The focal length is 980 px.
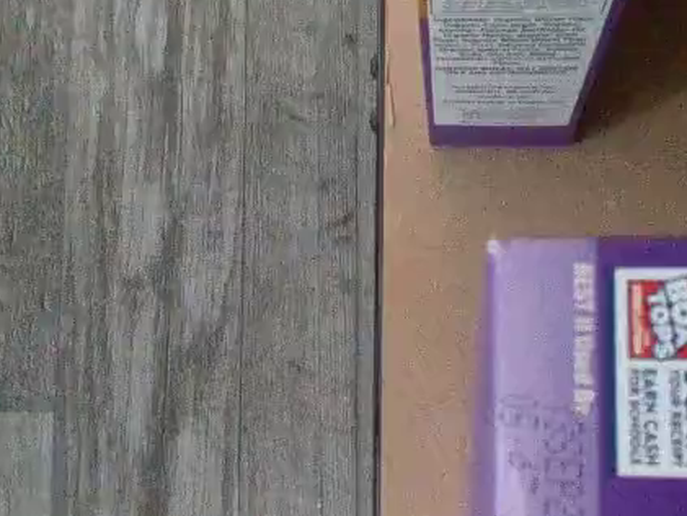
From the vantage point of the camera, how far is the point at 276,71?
420 millimetres

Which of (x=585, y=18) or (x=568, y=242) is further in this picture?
(x=585, y=18)

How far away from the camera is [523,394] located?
117mm

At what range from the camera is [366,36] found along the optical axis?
0.419m

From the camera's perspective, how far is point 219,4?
42.8 centimetres

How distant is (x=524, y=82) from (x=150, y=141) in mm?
196

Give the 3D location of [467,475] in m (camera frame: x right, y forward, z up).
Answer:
(0.040, 0.312, -0.070)

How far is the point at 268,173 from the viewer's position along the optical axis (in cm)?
41.2

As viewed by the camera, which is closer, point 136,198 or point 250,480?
point 250,480

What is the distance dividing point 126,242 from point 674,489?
0.329 metres

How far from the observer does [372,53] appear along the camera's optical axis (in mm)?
418

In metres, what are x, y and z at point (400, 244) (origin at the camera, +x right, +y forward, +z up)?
(0.019, 0.330, 0.005)

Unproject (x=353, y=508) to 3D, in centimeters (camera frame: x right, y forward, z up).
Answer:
(0.4, 38.3, -9.9)

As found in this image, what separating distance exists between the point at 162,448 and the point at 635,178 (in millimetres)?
210

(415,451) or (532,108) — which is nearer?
(532,108)

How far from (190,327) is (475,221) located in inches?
5.38

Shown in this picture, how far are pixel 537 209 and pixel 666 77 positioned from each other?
60mm

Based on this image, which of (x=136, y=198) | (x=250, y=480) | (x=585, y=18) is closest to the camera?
(x=585, y=18)

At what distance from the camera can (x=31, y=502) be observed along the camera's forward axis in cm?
39.5

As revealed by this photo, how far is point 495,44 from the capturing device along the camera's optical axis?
250mm

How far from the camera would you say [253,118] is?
1.368 feet

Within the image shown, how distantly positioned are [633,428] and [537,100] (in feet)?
0.616

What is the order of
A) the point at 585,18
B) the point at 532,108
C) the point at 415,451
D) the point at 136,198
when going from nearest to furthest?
the point at 585,18 < the point at 532,108 < the point at 415,451 < the point at 136,198
